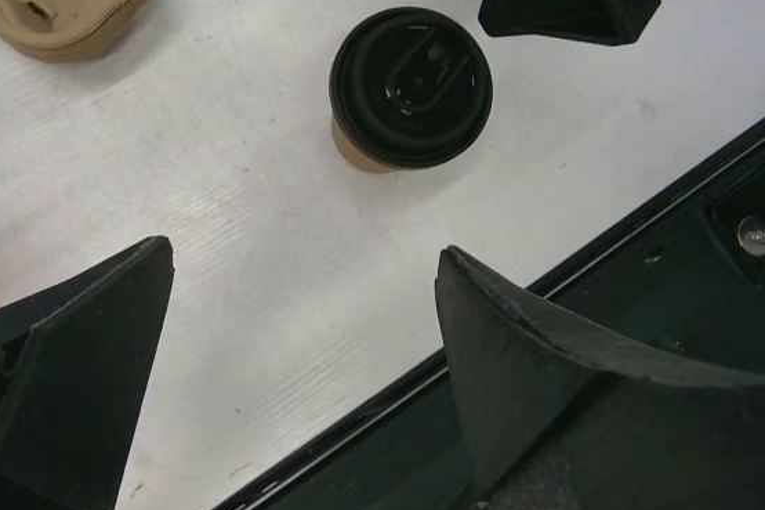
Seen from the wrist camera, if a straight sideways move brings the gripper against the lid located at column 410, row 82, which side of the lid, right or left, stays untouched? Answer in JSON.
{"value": "right"}

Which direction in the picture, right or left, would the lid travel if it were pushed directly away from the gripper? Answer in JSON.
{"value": "right"}

